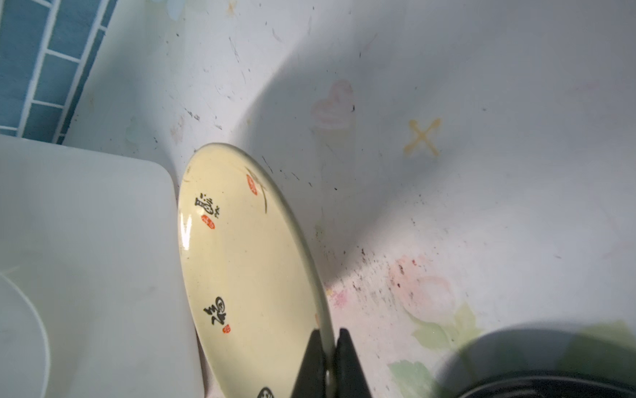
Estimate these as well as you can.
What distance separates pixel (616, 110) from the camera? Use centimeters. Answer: 10.8 centimeters
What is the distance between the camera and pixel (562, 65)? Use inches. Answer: 4.6 inches
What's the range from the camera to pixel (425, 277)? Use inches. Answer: 6.0 inches
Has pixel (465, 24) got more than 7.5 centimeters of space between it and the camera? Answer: Yes
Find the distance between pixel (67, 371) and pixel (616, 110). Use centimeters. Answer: 34.9 centimeters
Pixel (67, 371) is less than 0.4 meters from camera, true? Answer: Yes
